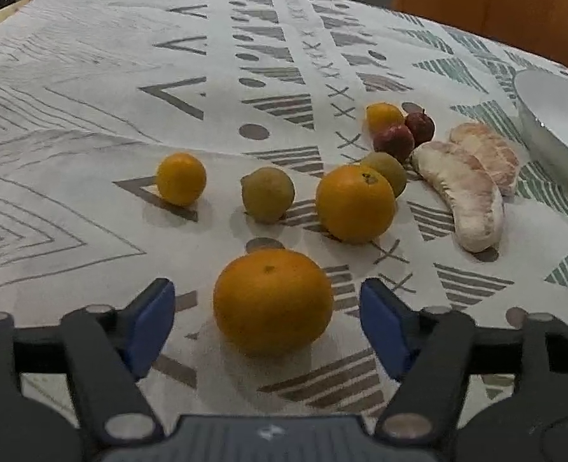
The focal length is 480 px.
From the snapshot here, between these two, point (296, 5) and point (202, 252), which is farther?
point (296, 5)

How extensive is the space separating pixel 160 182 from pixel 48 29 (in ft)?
0.742

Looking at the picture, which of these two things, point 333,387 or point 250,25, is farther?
point 250,25

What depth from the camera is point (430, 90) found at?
0.382m

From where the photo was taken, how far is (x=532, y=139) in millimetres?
338

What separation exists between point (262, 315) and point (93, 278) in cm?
7.4

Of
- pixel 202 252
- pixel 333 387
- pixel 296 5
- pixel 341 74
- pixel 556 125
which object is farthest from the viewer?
pixel 296 5

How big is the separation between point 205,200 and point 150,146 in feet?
0.162

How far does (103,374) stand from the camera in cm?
7.4

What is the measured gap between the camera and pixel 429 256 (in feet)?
0.790

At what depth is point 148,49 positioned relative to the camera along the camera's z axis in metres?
0.333

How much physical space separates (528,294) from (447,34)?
415 millimetres

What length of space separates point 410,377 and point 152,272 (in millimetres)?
140

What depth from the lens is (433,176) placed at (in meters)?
0.283

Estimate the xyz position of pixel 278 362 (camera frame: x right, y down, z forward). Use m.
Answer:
(-0.002, 0.051, 0.179)

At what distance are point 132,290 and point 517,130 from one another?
13.45 inches

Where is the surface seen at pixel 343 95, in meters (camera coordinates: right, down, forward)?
(0.043, -0.096, 0.327)

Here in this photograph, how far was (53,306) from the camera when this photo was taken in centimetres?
16.8

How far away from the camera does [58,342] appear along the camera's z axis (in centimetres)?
8.8

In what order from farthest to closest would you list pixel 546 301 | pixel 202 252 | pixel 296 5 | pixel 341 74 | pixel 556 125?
pixel 296 5 → pixel 556 125 → pixel 341 74 → pixel 546 301 → pixel 202 252

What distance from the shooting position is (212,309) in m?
0.189

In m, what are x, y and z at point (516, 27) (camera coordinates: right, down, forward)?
(0.479, -0.398, 0.812)

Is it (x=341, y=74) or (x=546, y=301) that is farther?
(x=341, y=74)
